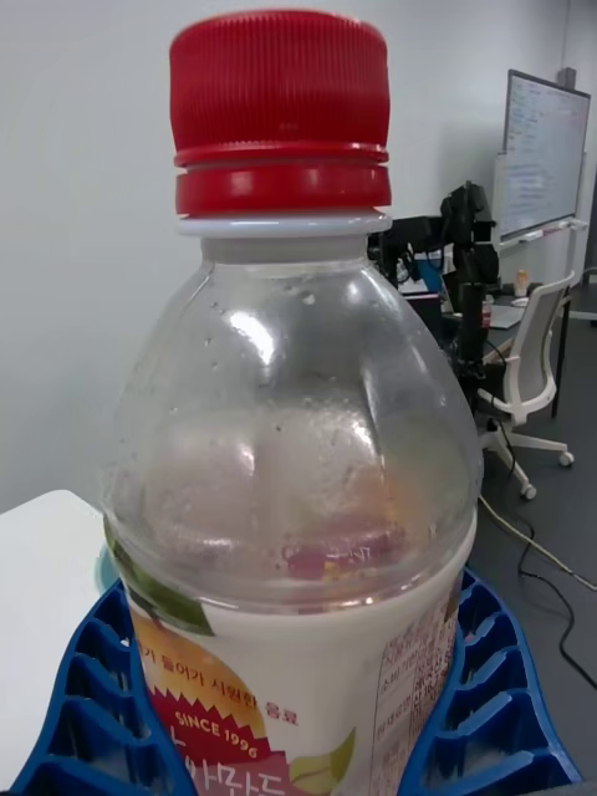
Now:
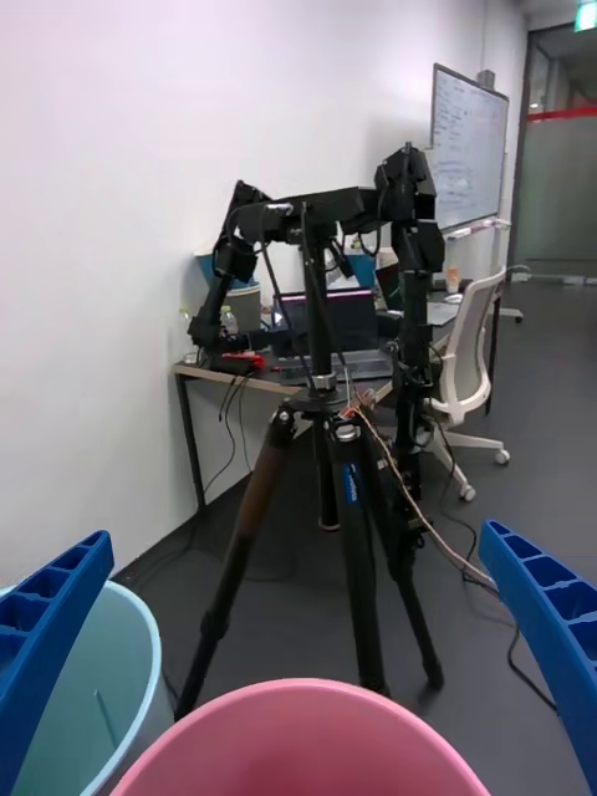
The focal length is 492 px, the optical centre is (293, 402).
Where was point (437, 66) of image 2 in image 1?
[512, 72]
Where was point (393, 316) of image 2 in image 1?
[458, 319]
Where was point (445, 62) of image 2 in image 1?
[522, 65]
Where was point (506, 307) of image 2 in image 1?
[581, 311]
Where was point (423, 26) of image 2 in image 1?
[500, 30]
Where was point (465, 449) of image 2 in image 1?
[528, 450]
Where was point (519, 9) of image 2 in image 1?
out of view
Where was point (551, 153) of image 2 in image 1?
out of view
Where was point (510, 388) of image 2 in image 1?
[579, 392]
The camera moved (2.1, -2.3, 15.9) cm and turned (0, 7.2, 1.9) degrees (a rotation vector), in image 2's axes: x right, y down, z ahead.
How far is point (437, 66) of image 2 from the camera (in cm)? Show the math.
Same point in image 1: (512, 72)
Lens distortion: too large to triangulate
Depth by eye ≈ 265.1 cm
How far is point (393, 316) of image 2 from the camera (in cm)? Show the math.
Same point in image 1: (458, 319)
Lens distortion: small
Without the rotation = (458, 319) rotated by (0, -7.2, -1.9) degrees = (389, 317)
Shift in x = 389 - 393 = -4 px, too small to triangulate
Depth by eye ≈ 186.0 cm
